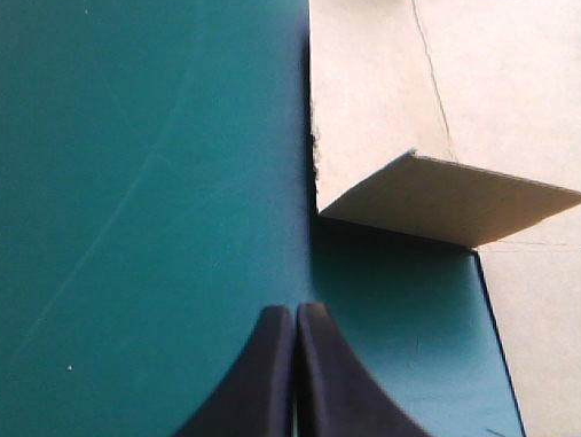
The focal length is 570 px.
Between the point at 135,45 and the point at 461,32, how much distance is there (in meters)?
0.260

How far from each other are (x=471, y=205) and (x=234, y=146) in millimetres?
159

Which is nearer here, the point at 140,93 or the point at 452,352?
the point at 452,352

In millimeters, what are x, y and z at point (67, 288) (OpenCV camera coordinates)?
(-114, 36, 292)

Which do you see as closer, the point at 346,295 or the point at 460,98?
the point at 346,295

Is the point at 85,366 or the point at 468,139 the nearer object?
the point at 85,366

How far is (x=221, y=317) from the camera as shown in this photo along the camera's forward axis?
28.4cm

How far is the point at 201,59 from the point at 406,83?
0.502 ft

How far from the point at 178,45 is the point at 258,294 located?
22.8 cm

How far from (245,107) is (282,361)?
0.312 m

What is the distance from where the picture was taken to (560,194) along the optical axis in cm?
24.9

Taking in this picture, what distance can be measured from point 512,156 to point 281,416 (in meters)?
0.332

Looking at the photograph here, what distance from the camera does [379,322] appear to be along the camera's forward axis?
0.285m

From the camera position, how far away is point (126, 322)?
28.1cm

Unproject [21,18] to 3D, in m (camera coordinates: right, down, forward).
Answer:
(-0.211, -0.157, 0.443)

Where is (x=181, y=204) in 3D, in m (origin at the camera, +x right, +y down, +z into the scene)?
(-0.063, -0.008, 0.329)

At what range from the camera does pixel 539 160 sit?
36.7 centimetres

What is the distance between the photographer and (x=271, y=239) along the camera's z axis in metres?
0.317

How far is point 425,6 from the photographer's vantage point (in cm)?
48.6

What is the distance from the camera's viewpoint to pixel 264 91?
15.78 inches

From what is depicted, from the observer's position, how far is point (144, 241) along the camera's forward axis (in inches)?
12.28
